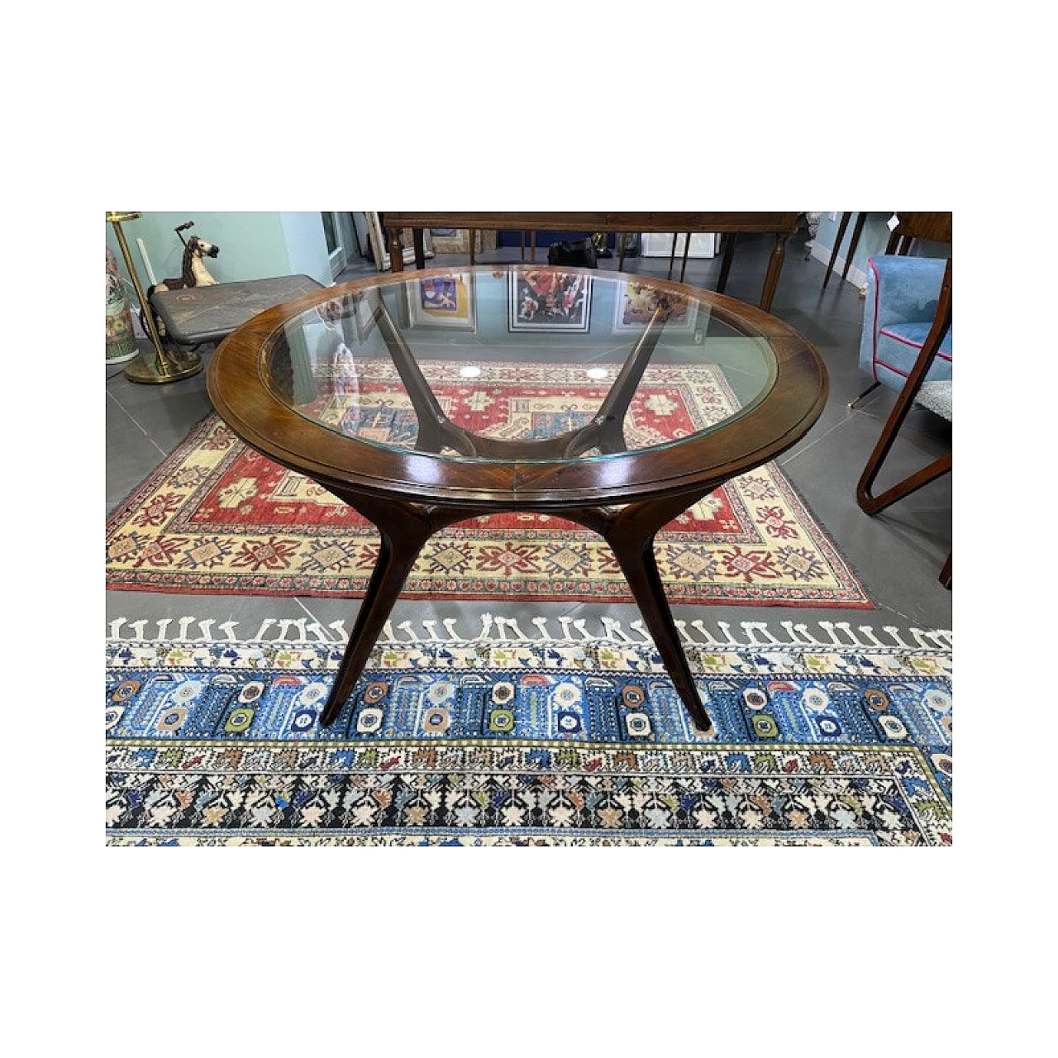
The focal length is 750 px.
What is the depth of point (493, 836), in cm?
148.4
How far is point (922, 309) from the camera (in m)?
2.498
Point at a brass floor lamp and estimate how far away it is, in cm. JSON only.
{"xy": [162, 357], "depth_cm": 316.8}
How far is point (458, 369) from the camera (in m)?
1.940
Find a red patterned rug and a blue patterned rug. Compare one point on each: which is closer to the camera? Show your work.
Red patterned rug: at (467, 561), depth ≈ 213.2 cm
Blue patterned rug: at (531, 739), depth ≈ 164.2 cm
Comparison: 164.2 < 213.2
Closer: blue patterned rug
